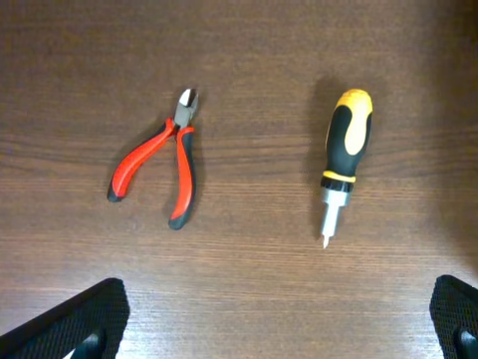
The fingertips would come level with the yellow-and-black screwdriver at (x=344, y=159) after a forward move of 143 millimeters.
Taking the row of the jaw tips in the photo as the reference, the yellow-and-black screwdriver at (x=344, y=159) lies above it.
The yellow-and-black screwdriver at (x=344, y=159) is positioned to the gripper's right.
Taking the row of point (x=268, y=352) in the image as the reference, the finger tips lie above it.
